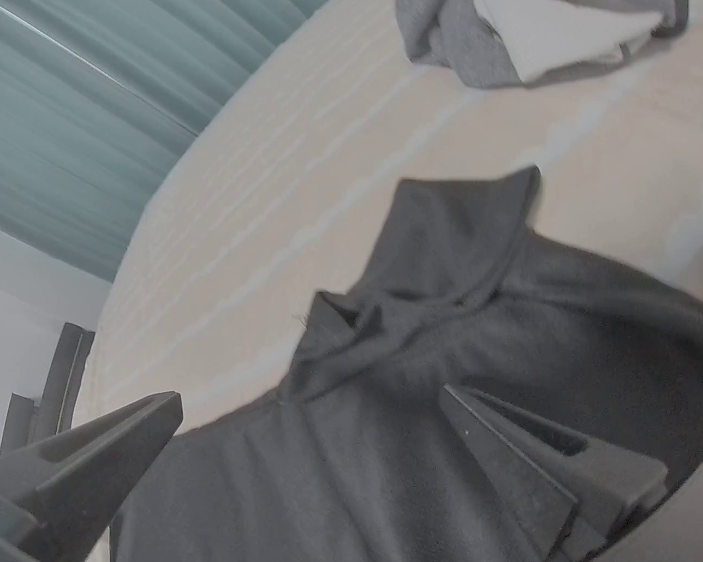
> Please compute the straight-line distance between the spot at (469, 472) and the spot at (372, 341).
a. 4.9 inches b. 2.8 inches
b
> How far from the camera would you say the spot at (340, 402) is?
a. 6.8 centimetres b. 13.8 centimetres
b
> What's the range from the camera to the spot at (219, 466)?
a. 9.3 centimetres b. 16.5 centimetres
b
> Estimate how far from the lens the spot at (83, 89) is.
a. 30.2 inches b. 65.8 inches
a
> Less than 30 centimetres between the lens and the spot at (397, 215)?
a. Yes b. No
a
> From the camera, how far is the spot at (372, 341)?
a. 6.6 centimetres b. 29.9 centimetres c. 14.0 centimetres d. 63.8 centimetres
c
